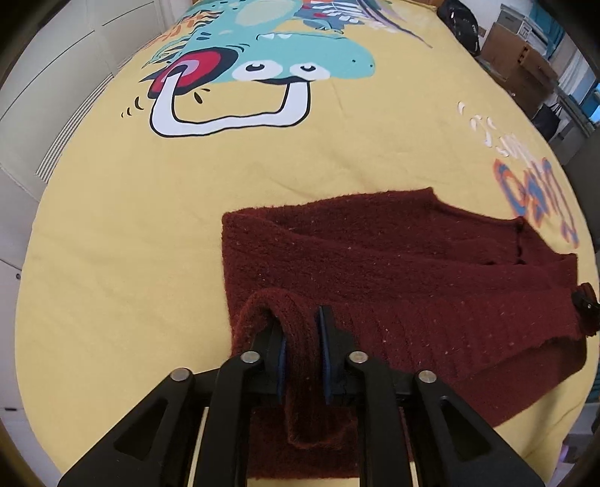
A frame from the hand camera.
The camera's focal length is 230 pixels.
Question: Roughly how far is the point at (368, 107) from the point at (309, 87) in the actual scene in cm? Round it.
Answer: Roughly 9 centimetres.

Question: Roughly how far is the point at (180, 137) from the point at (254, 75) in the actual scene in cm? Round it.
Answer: Roughly 16 centimetres.

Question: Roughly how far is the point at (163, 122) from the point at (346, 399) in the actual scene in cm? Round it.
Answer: Roughly 36 centimetres.

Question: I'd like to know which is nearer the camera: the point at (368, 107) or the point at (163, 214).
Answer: The point at (163, 214).

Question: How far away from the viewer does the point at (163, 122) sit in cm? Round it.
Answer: Roughly 24 centimetres.

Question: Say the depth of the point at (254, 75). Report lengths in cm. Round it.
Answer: Roughly 28 centimetres.

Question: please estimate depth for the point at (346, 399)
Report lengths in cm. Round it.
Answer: Roughly 6 centimetres.

